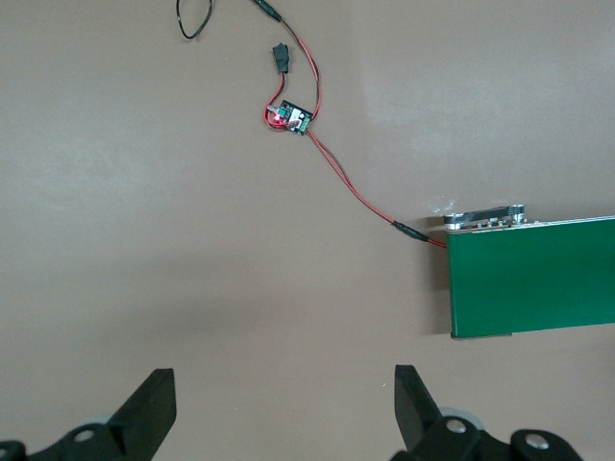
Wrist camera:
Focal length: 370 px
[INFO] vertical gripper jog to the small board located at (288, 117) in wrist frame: up: 199 mm
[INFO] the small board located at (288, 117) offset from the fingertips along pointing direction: 396 mm
